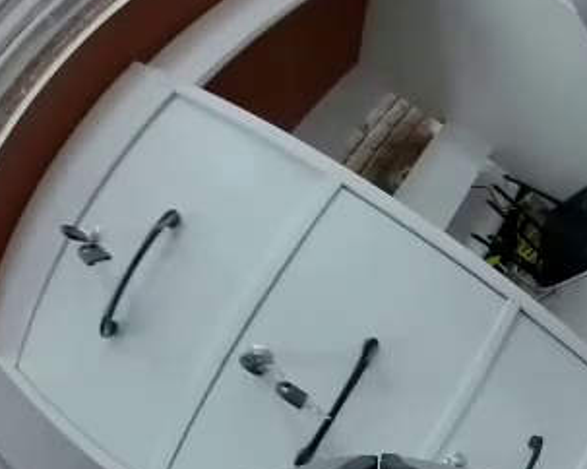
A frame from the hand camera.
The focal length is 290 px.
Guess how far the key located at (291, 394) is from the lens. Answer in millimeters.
169 millimeters
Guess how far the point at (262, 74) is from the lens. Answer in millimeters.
489 millimeters
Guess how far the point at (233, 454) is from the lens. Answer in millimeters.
184 millimeters
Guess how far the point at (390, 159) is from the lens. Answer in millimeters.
1037 millimeters
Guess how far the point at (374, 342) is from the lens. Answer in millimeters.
195 millimeters
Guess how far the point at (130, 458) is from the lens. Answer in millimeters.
193 millimeters
